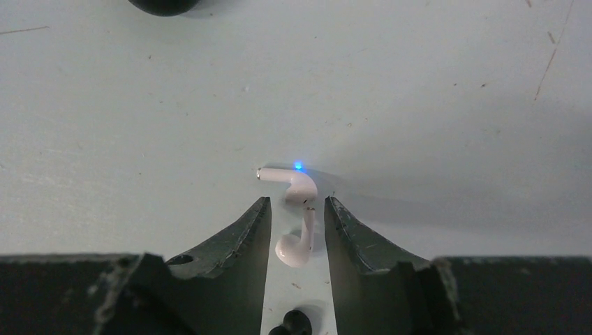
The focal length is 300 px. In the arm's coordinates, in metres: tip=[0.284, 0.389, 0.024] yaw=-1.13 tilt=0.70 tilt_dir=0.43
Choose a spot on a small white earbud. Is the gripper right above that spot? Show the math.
Small white earbud: pixel (292, 247)
Going straight down, the gripper lands at: (297, 199)
Gap right in the image ≈ -0.003 m
Gap up in the image ≈ -0.026 m
Image right, in the arm's axes = (cos(yaw), sin(yaw)) = (cos(-1.13), sin(-1.13)) = (0.427, -0.904)
Image up, in the arm's axes = (-sin(yaw), cos(yaw)) = (0.904, 0.427)
Move = gap right * image right + gap up * image up = -0.003 * (0.427, -0.904) + (-0.026) * (0.904, 0.427) = (-0.025, -0.008) m
Target = tip + move = (0.284, 0.389) + (-0.025, -0.008) = (0.259, 0.381) m
Distance to move = sqrt((-0.025)^2 + (-0.008)^2) = 0.026 m
Lined up (within 0.02 m)? 0.026 >= 0.02, so no
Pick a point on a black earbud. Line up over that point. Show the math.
Black earbud: pixel (297, 317)
Going straight down, the gripper lands at: (297, 199)
Gap right in the image ≈ -0.001 m
Gap up in the image ≈ -0.069 m
Image right, in the arm's axes = (cos(yaw), sin(yaw)) = (cos(-1.13), sin(-1.13)) = (0.427, -0.904)
Image up, in the arm's axes = (-sin(yaw), cos(yaw)) = (0.904, 0.427)
Move = gap right * image right + gap up * image up = -0.001 * (0.427, -0.904) + (-0.069) * (0.904, 0.427) = (-0.063, -0.029) m
Target = tip + move = (0.284, 0.389) + (-0.063, -0.029) = (0.221, 0.360) m
Distance to move = sqrt((-0.063)^2 + (-0.029)^2) = 0.069 m
Lined up before moving (within 0.02 m)? 0.069 >= 0.02, so no
